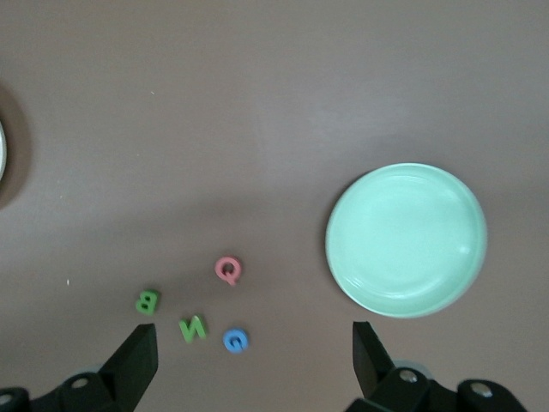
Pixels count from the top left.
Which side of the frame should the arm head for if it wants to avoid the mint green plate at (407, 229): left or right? Left
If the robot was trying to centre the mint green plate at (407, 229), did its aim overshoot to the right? No
